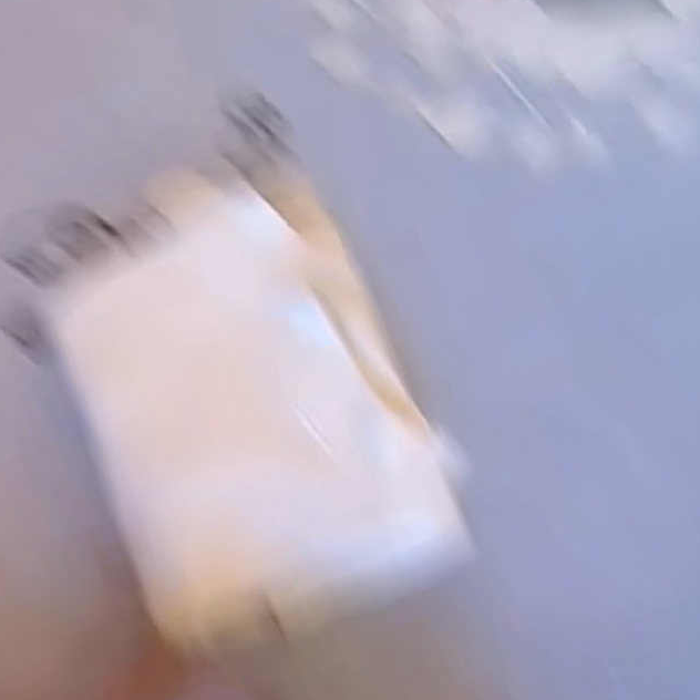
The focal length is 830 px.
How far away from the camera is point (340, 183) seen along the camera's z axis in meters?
0.753

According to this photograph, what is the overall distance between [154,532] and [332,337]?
0.178m

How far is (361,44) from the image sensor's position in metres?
0.782

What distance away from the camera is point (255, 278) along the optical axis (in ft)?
1.980

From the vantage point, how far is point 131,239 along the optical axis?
0.656m

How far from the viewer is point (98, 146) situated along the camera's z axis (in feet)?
2.333

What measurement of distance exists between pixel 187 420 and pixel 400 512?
0.519 feet

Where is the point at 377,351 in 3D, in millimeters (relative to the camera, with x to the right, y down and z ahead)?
(19, 1, 587)

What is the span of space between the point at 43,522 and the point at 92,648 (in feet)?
0.326

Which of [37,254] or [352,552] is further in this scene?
[37,254]

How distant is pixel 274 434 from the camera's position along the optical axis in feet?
1.856

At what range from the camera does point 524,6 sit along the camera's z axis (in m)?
0.818

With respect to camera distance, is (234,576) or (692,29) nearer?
(234,576)

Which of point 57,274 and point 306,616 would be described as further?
point 57,274

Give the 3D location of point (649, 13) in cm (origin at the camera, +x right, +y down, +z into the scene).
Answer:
(29.2, -32.7, 81.3)

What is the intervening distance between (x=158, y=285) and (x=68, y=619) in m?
0.243

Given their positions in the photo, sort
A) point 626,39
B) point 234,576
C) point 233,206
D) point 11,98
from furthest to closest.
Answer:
point 626,39 → point 11,98 → point 233,206 → point 234,576

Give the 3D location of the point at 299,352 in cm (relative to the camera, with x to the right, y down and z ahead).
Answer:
(-3.6, 0.2, 58.3)

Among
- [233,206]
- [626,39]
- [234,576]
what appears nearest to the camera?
[234,576]

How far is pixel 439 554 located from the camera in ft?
1.794

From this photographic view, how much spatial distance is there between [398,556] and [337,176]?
362 millimetres

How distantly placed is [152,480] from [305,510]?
10.5 centimetres

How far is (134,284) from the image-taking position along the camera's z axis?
24.59 inches
